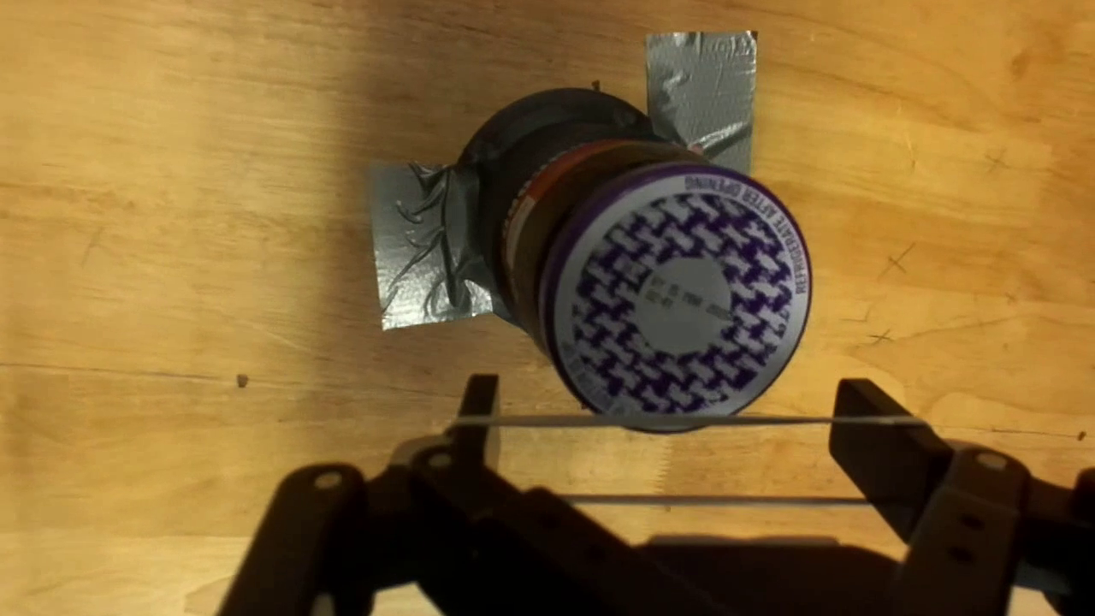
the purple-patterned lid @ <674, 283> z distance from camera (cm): 14.4
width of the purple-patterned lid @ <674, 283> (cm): 6.5
